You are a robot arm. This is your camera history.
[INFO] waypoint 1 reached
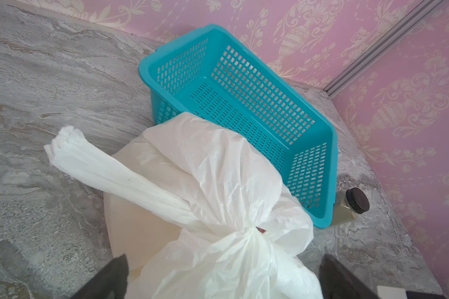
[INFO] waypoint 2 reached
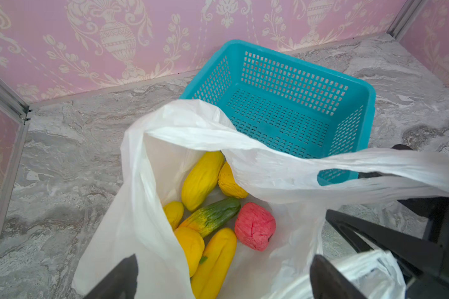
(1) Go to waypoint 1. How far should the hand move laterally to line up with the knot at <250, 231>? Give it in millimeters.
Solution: Taken left-right from the claw, the knot at <250, 231> is located 23 mm to the right.
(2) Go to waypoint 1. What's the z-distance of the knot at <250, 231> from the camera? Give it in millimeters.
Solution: Relative to the camera, the knot at <250, 231> sits at a depth of 169 mm.
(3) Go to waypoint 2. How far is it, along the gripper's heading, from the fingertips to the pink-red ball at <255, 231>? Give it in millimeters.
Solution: The approach depth from the fingertips to the pink-red ball at <255, 231> is about 184 mm.
